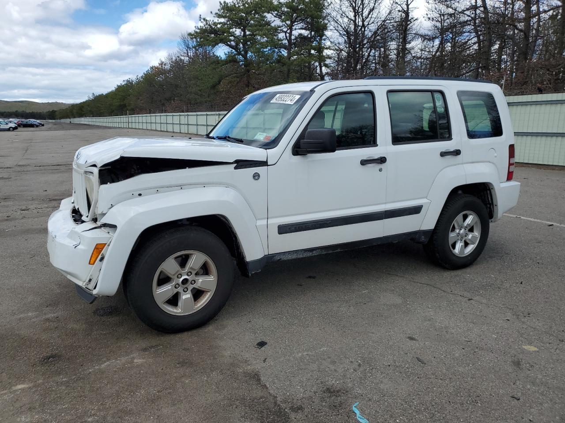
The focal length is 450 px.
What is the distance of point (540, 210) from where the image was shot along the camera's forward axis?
7816 millimetres

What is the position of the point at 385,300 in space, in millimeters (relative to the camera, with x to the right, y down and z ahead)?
(938, 814, 4125)

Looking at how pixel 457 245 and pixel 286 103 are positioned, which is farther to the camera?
pixel 457 245

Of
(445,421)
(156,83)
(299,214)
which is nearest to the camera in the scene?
(445,421)

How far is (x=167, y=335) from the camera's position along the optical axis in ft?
11.5

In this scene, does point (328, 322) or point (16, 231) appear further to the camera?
point (16, 231)

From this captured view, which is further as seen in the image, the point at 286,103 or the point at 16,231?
the point at 16,231

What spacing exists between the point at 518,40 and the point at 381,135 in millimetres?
24634

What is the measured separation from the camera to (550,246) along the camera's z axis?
18.8ft

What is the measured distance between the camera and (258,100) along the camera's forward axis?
4574 millimetres

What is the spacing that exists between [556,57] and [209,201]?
20.3m

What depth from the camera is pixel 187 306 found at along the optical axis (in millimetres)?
3473

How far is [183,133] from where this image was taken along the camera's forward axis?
131 ft

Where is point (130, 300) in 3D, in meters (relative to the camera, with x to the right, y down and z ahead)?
(-1.10, 0.65, 3.28)

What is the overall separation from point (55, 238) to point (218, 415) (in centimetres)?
186

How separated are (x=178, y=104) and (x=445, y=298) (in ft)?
187

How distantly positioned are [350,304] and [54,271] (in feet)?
10.5

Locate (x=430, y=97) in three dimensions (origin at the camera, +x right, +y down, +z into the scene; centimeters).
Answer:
(150, -116, 457)

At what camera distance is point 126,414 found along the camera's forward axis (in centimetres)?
258

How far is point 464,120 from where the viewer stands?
473 centimetres

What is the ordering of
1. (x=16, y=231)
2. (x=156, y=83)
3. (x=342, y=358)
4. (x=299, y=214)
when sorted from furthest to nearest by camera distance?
(x=156, y=83), (x=16, y=231), (x=299, y=214), (x=342, y=358)

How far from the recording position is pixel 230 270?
3.59m

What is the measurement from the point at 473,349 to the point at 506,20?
82.3 ft
